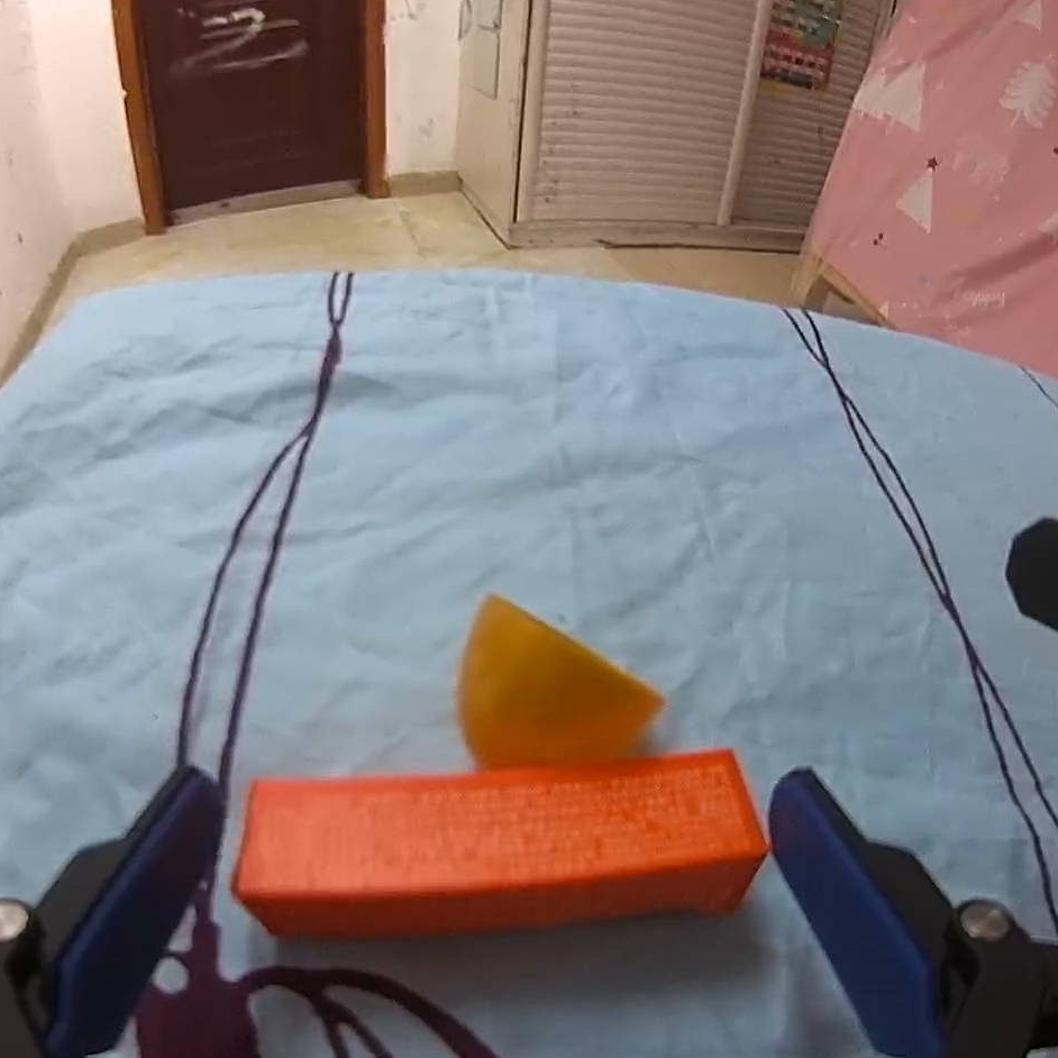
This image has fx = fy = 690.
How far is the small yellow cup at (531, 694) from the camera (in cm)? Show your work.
Actual size ≈ 3.8 cm
Edge pixels: (457, 675), (653, 725)
Apparent size = sqrt((653 - 457)^2 + (725 - 675)^2) = 202 px
Distance from the camera = focal length * actual size / apparent size = 690 * 3.8 / 202 = 13.0 cm
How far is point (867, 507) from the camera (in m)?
0.207
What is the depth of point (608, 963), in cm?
11.8
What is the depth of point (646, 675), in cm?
16.1
